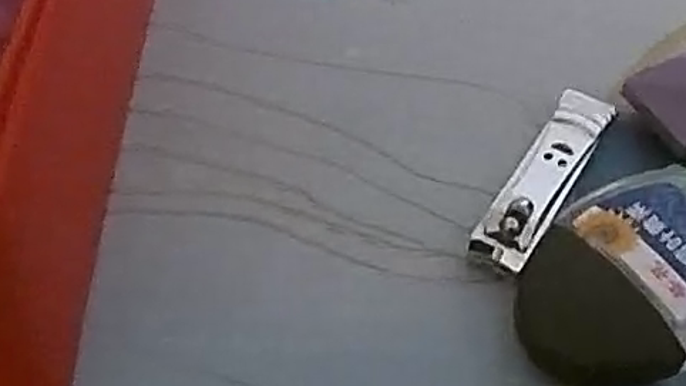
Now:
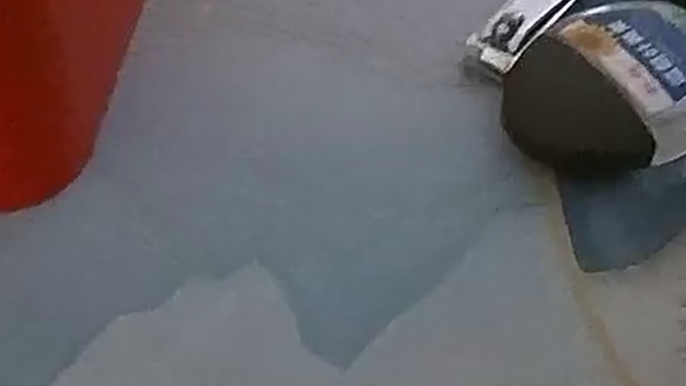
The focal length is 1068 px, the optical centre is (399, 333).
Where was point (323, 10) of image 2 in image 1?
[308, 194]
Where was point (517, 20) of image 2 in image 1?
[525, 208]
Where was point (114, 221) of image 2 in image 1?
out of view
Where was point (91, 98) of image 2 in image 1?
[63, 335]
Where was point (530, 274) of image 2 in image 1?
out of view
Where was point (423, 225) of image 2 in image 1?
out of view
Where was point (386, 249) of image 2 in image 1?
out of view
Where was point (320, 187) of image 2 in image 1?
out of view
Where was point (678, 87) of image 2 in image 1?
out of view
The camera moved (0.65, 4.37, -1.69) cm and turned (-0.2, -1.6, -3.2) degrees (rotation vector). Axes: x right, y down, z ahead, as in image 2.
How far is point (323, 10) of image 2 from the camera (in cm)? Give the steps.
In image 1: (308, 194)
Lens distortion: too large to triangulate
Depth ≈ 23.8 cm
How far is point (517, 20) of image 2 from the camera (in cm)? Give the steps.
In image 1: (525, 208)
Lens distortion: too large to triangulate
Depth ≈ 22.6 cm
